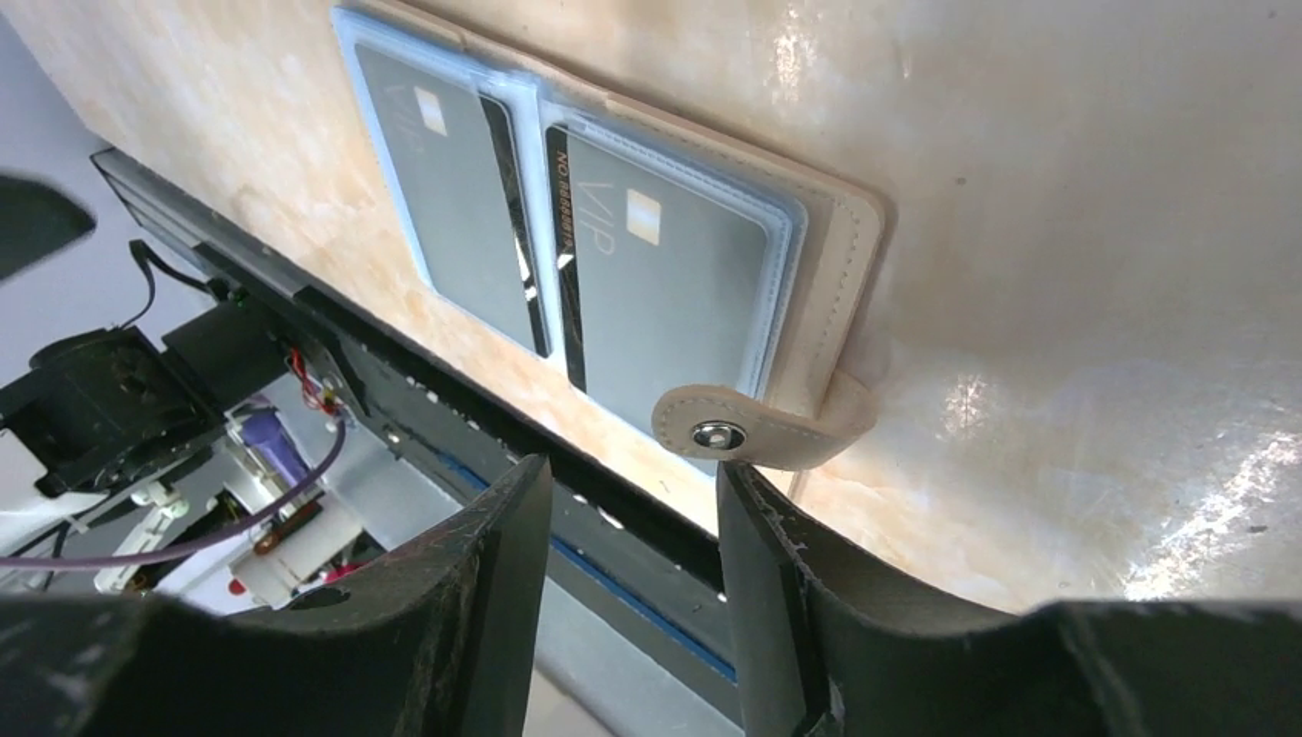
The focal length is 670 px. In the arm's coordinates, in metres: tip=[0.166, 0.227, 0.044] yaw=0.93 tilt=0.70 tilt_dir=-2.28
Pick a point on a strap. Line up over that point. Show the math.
Strap: at (711, 423)
Going straight down, the gripper lands at: (706, 395)
Error right in the image ≈ 0.014 m
Error up in the image ≈ 0.021 m, ignoring height (the point only appears below the landing spot because of the viewpoint)
Image right, in the arm's axes = (cos(yaw), sin(yaw)) = (cos(0.93), sin(0.93)) = (0.598, 0.802)
Image up, in the arm's axes = (-sin(yaw), cos(yaw)) = (-0.802, 0.598)
Move = error right × image right + error up × image up = 0.014 × (0.598, 0.802) + 0.021 × (-0.802, 0.598) = (-0.008, 0.024) m
Goal = tip + move = (0.166, 0.227) + (-0.008, 0.024) = (0.158, 0.251) m
Length of the move = √((-0.008)² + 0.024²) = 0.025 m
Lined up already (within 0.02 m)? 0.025 ≥ 0.02, so no
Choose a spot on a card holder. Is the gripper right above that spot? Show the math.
Card holder: at (783, 426)
Going straight down, the gripper lands at: (706, 395)
Error right in the image ≈ 0.026 m
Error up in the image ≈ 0.023 m, ignoring height (the point only appears below the landing spot because of the viewpoint)
Image right, in the arm's axes = (cos(yaw), sin(yaw)) = (cos(0.93), sin(0.93)) = (0.598, 0.802)
Image up, in the arm's axes = (-sin(yaw), cos(yaw)) = (-0.802, 0.598)
Move = error right × image right + error up × image up = 0.026 × (0.598, 0.802) + 0.023 × (-0.802, 0.598) = (-0.003, 0.035) m
Goal = tip + move = (0.166, 0.227) + (-0.003, 0.035) = (0.163, 0.262) m
Length of the move = √((-0.003)² + 0.035²) = 0.035 m
Lined up (within 0.02 m)? 0.035 ≥ 0.02, so no
